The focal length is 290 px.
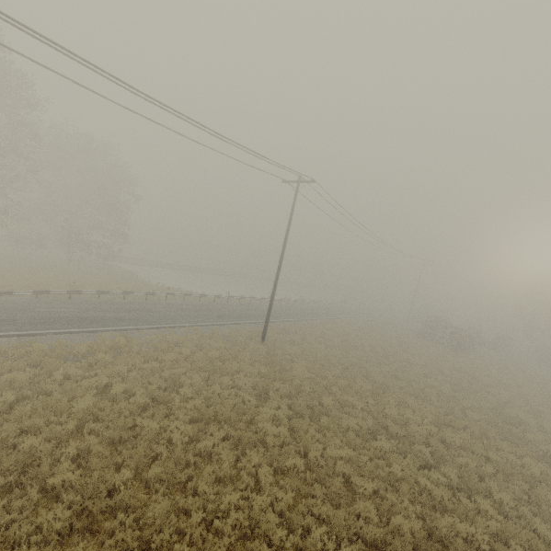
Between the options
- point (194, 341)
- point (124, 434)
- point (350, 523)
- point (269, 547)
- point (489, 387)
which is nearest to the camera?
point (269, 547)

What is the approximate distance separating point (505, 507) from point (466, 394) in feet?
38.0

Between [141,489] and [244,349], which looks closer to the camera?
[141,489]

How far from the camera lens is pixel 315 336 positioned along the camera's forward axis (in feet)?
87.9

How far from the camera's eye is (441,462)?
1082 cm

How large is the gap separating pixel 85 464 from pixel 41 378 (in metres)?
5.05

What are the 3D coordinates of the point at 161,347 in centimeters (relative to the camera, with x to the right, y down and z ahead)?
(-623, 394, 1613)

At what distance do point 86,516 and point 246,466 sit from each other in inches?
158

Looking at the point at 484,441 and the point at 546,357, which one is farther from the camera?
the point at 546,357

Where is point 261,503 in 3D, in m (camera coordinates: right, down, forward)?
(-0.34, 5.66, 7.30)

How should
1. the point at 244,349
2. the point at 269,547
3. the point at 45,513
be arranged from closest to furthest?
1. the point at 45,513
2. the point at 269,547
3. the point at 244,349

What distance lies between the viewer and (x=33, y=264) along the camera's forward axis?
106 ft

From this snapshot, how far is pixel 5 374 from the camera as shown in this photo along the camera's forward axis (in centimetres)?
1014

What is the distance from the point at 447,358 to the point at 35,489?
31.1 m

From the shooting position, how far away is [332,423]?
11709mm

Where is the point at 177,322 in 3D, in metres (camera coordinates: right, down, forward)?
(-7.20, 3.50, 21.77)

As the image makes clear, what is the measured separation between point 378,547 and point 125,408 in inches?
325

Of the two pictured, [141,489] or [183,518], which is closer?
[183,518]

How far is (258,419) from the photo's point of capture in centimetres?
1103
